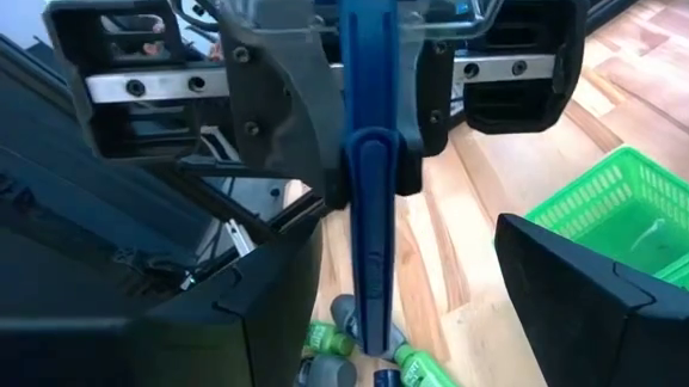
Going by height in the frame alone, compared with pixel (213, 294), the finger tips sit higher.
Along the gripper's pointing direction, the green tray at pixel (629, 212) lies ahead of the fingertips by 230 millimeters.
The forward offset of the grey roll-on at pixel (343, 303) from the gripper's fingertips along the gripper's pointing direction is 288 millimeters.
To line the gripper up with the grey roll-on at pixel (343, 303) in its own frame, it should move 54 millimeters to the left and 262 millimeters down.
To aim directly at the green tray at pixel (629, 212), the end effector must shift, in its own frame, down.
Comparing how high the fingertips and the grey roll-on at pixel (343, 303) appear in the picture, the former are higher.
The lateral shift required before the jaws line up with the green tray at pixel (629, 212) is 225 millimeters to the right.
